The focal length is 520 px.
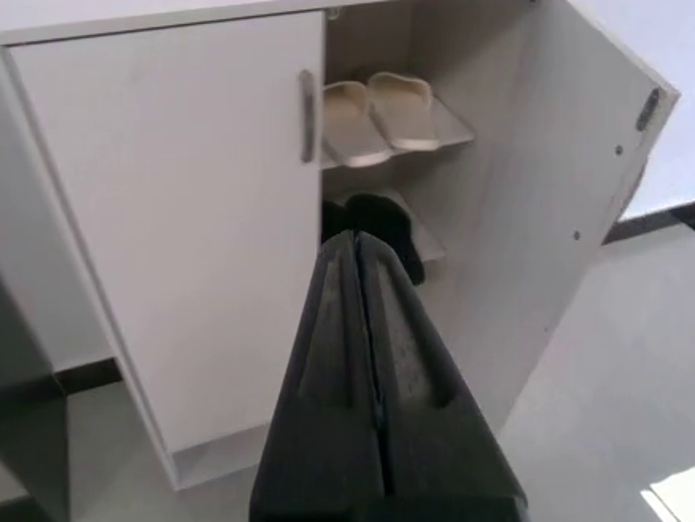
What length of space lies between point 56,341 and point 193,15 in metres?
0.65

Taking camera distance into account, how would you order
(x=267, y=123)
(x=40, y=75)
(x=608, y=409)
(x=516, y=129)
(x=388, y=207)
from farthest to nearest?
(x=608, y=409)
(x=388, y=207)
(x=516, y=129)
(x=267, y=123)
(x=40, y=75)

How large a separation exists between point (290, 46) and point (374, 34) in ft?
1.00

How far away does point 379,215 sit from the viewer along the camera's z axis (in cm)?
72.3

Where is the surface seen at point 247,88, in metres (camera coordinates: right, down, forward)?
(-0.078, -0.134, 0.403)

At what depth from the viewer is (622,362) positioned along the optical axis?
99.8 cm

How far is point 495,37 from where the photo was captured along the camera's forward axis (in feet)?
1.79

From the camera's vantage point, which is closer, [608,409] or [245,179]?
[245,179]

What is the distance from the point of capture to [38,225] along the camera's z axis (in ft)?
2.13

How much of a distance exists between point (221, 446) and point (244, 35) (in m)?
0.66

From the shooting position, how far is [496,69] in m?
0.56

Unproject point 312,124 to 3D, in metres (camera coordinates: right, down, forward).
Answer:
(-0.030, -0.114, 0.439)

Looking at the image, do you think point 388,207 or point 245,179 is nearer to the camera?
point 245,179

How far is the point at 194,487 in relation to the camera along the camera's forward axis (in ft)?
2.59

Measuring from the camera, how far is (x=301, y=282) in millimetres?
563

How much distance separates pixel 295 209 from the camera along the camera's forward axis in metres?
0.50

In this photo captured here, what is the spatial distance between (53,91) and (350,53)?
40.6cm
